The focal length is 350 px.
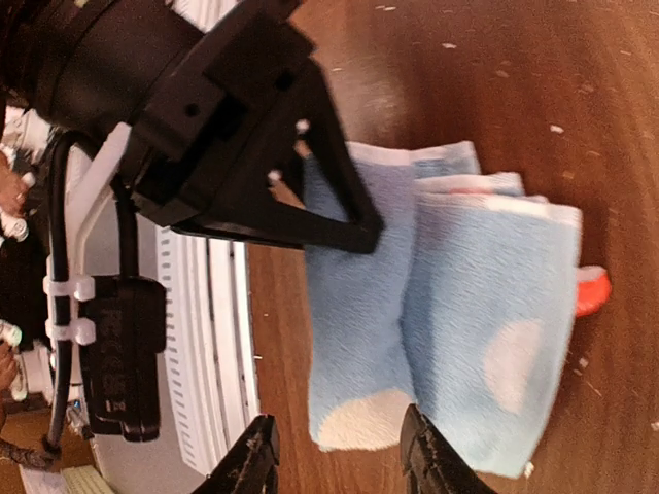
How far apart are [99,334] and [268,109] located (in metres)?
0.08

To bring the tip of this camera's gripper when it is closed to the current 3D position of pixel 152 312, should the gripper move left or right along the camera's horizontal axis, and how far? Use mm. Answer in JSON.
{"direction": "left", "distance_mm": 53}

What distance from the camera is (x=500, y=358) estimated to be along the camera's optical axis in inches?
5.11

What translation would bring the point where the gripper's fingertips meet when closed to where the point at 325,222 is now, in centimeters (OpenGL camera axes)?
(-0.5, 6.2, -3.2)

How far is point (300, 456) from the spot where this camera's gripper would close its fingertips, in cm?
15.2

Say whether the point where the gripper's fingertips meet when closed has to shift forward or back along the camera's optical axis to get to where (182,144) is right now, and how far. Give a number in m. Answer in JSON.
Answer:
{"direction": "back", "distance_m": 0.020}

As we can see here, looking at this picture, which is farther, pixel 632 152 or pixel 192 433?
pixel 192 433

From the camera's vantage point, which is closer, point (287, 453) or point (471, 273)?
point (471, 273)

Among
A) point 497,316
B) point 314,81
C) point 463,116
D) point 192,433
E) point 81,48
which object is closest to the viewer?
point 81,48

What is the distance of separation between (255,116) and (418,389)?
0.13 meters

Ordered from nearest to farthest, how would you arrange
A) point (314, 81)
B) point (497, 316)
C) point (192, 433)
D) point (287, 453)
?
point (314, 81) → point (497, 316) → point (287, 453) → point (192, 433)

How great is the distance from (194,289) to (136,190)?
7.54 inches

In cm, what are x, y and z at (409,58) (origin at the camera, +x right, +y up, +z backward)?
(4.2, 10.4, -17.3)

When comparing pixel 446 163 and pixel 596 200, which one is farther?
pixel 446 163

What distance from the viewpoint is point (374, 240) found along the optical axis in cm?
14.4

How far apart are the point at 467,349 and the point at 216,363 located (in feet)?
0.67

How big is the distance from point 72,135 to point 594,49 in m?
0.21

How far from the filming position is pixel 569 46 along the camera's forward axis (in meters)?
0.12

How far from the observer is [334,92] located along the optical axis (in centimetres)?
20.0

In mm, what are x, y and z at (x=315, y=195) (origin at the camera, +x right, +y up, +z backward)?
(-8, 21, -143)

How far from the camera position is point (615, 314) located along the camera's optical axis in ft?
0.38

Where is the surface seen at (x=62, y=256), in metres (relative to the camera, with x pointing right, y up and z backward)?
(-0.069, -0.003, -0.070)

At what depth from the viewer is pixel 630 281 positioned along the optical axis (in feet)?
0.37

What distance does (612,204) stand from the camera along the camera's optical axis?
118 mm

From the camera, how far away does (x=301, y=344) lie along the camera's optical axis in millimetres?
211

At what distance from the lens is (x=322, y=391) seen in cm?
13.7

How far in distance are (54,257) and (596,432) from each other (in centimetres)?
21.5
